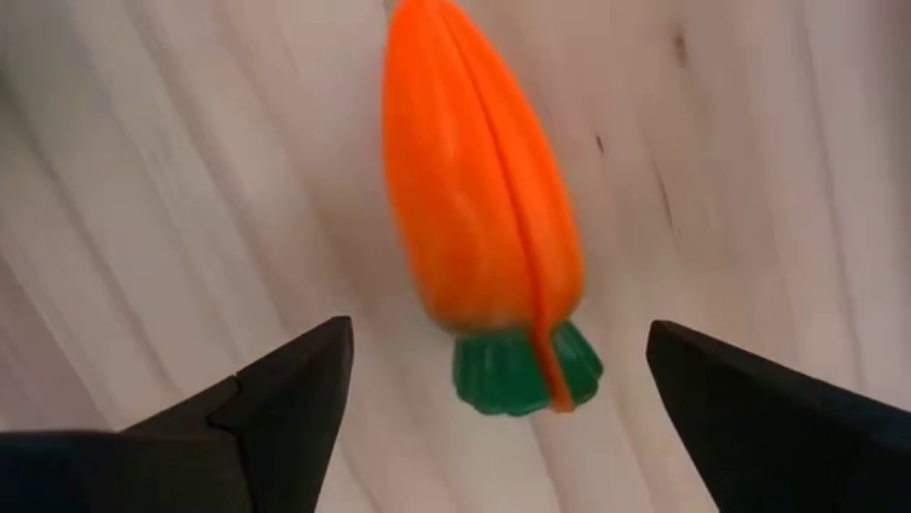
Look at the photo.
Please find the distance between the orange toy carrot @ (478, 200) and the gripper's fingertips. Something like 36 millimeters.
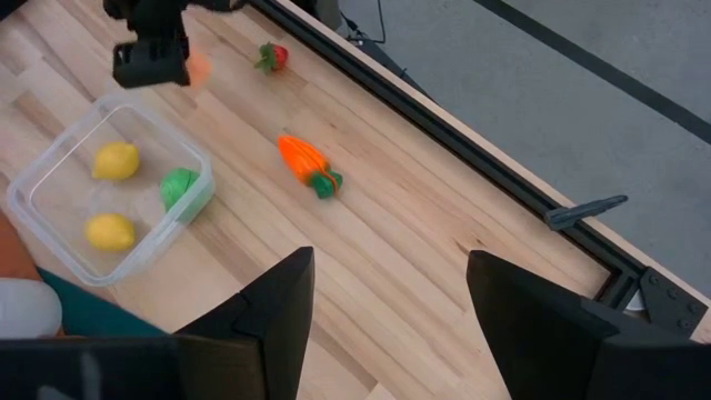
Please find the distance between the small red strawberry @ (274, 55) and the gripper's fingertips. Something like 418 millimeters.
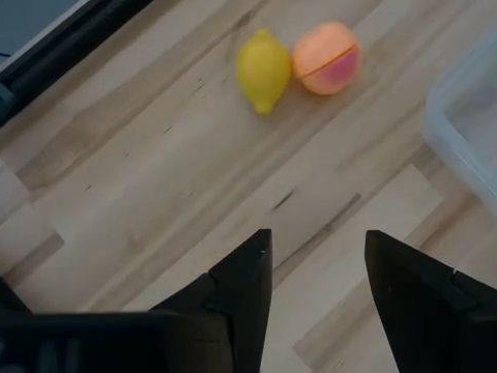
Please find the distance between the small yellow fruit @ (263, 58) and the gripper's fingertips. Something like 179 millimeters.
